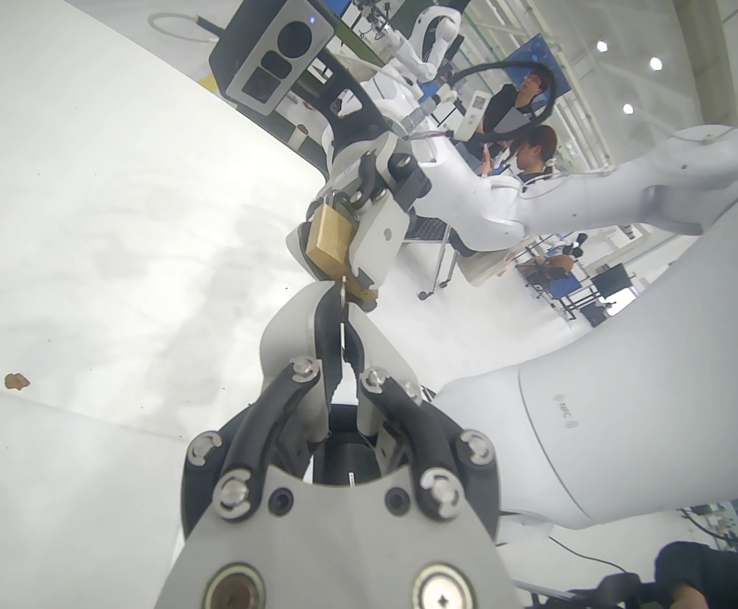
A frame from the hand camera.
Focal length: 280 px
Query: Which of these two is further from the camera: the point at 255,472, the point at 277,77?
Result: The point at 277,77.
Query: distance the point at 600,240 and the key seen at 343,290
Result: 234.7 inches.
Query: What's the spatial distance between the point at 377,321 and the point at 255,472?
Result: 59.7 inches.
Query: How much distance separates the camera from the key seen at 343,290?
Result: 5.1 inches.
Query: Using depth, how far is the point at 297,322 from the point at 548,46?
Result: 250.9 inches.
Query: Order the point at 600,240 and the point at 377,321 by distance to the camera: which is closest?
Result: The point at 377,321.
